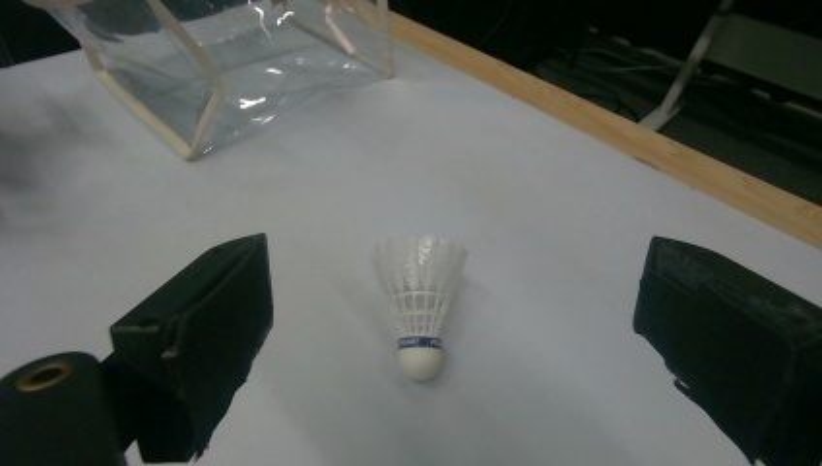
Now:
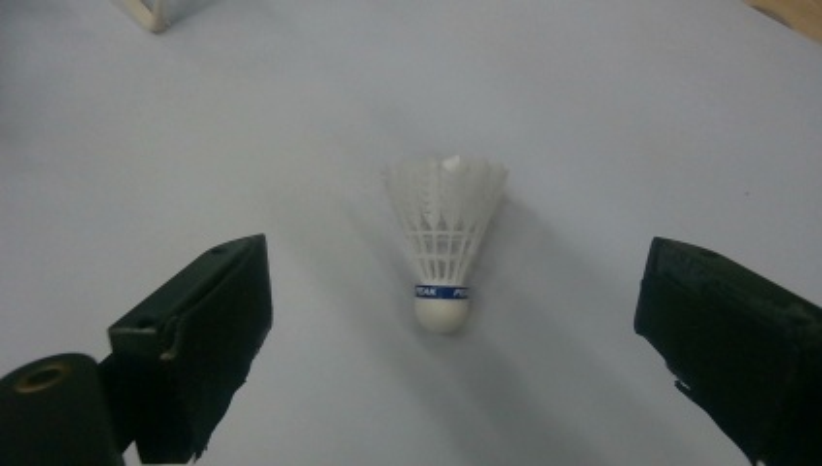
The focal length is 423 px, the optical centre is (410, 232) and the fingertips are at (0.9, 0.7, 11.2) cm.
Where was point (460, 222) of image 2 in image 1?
[433, 284]
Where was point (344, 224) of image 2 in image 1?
[337, 299]
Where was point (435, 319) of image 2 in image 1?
[415, 366]
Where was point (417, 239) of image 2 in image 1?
[400, 301]
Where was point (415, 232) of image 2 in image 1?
[399, 294]
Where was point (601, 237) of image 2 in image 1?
[546, 305]
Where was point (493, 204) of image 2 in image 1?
[457, 277]
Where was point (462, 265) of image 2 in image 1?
[436, 320]
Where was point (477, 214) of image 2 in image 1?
[446, 280]
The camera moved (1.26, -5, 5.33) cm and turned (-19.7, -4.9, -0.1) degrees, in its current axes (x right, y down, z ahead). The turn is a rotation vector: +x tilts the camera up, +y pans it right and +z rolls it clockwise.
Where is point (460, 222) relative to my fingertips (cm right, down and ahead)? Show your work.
In image 1: (433, 284)
Lens distortion: small
With the camera's turn undone = (433, 284) rotated by (19.7, 4.9, 0.1) degrees = (471, 137)
Shift in y = 137 - 222 = -85 px
Pixels from centre = 137 - 232 = -95 px
Depth = (focal length * move down - pixels from centre * move ahead) / shift = (423 * (-5) - (-95) * 5.33) / (-85) = (-2115 - (-506.35)) / (-85) = -1608.65 / (-85) = 18.9 cm
Right of the camera = (x - centre x) * depth / focal length = (460 - 410) * 18.9 / 423 = 2.2 cm
Down from the camera = (y - centre y) * depth / focal length = (222 - 232) * 18.9 / 423 = -0.4 cm
From the fingertips = (right, down, depth) - fingertips = (2.2, -0.4, 18.9) - (0.9, 0.7, 11.2) = (1.3, -1.1, 7.7) cm
Between the fingers? no
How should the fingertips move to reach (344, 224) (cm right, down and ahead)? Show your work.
In image 1: (337, 299)
Lens distortion: small
With the camera's turn undone = (337, 299) rotated by (19.7, 4.9, 0.1) degrees = (374, 152)
Shift in y = 152 - 224 = -72 px
Pixels from centre = 152 - 232 = -80 px
Depth = (focal length * move down - pixels from centre * move ahead) / shift = (423 * (-5) - (-80) * 5.33) / (-72) = (-2115 - (-426.4)) / (-72) = -1688.6 / (-72) = 23.5 cm
Right of the camera = (x - centre x) * depth / focal length = (344 - 410) * 23.5 / 423 = -3.7 cm
Down from the camera = (y - centre y) * depth / focal length = (224 - 232) * 23.5 / 423 = -0.4 cm
From the fingertips = (right, down, depth) - fingertips = (-3.7, -0.4, 23.5) - (0.9, 0.7, 11.2) = (-4.6, -1.1, 12.3) cm
Between the fingers? no
